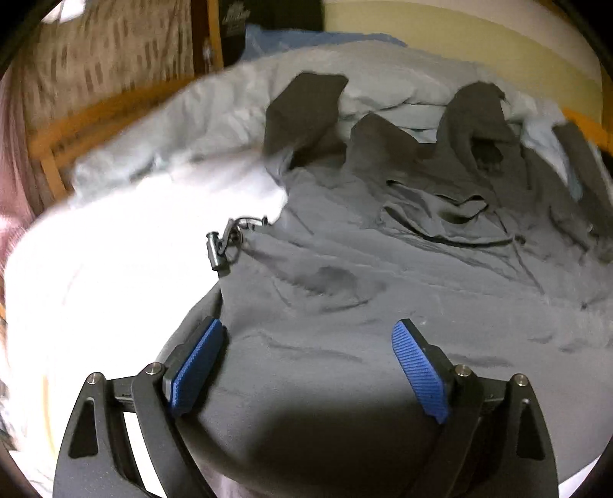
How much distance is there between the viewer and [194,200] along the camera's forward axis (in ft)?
0.86

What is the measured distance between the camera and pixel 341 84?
42.3 cm

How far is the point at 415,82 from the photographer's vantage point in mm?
388

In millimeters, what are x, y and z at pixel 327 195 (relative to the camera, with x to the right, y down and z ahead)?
(20, -55, 208)

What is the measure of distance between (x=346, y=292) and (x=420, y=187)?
0.17 metres

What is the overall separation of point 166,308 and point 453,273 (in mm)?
206

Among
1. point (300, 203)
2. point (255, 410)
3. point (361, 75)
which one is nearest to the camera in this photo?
point (255, 410)

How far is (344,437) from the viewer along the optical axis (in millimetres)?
75

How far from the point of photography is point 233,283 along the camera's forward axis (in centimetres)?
14.3

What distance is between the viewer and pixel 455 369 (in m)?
0.07

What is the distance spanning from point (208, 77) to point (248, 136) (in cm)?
30.1

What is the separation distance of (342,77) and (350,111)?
9.4 centimetres

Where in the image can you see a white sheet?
[96, 287]

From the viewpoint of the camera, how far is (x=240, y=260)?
15.9 cm

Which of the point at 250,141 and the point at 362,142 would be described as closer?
the point at 362,142

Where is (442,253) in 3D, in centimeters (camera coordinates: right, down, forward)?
(10.4, -0.1, 15.7)

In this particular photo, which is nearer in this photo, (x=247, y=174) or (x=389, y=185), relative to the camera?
(x=389, y=185)

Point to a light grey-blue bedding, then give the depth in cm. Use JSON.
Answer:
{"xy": [192, 115], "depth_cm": 46.3}

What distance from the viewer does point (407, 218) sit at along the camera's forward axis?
0.19 meters
